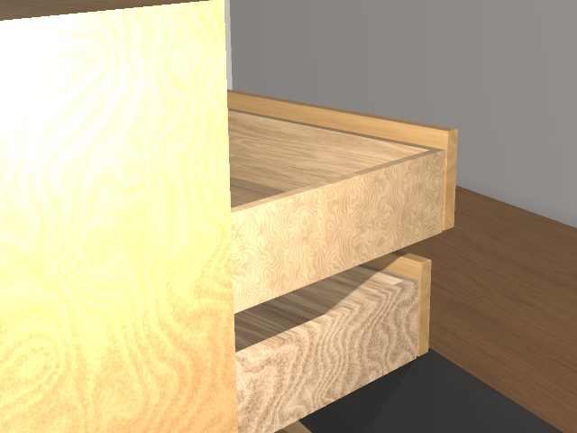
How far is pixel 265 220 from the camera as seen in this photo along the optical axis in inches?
23.38

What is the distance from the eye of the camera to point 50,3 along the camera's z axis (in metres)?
0.499

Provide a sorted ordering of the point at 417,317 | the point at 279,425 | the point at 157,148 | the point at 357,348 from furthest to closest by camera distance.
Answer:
the point at 417,317 → the point at 357,348 → the point at 279,425 → the point at 157,148

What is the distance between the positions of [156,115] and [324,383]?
0.262 m

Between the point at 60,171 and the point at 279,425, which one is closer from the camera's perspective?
the point at 60,171

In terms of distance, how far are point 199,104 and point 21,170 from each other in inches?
4.21

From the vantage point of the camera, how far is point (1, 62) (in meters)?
0.421

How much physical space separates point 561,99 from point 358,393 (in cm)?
298.3

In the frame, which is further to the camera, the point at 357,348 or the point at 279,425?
the point at 357,348

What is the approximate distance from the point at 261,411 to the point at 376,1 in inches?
159.91

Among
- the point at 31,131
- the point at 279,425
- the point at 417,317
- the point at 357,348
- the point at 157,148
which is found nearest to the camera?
the point at 31,131

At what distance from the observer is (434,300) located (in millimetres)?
2986

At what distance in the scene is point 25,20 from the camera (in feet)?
1.393

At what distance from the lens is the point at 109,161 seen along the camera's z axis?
47.2cm

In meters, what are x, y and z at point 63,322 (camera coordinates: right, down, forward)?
(-0.109, 0.051, 0.472)

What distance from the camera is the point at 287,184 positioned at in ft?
2.727

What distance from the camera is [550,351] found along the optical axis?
2.638 metres

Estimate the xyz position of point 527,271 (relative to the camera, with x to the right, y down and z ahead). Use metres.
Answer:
(0.790, 0.183, 3.210)

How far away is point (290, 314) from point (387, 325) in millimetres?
132

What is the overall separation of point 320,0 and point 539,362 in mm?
2819

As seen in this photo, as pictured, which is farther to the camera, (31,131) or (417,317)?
(417,317)

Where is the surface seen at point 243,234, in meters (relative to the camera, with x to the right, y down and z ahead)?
(-0.027, 0.011, 0.583)

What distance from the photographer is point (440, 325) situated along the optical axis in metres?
2.811
